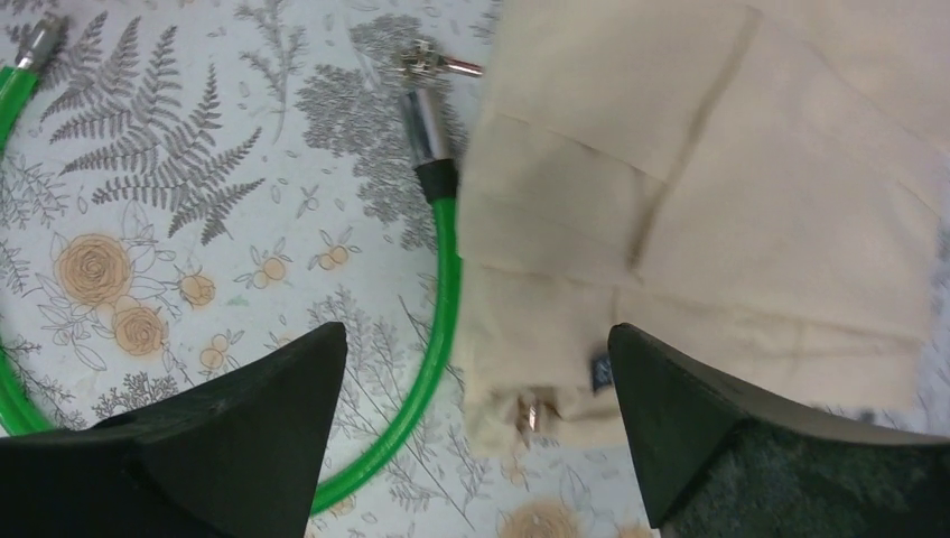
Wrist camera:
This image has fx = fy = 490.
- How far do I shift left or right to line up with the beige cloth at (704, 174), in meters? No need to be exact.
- I'd say 0.10 m right.
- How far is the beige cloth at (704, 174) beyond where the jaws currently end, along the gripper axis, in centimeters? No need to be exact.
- 8 cm ahead.
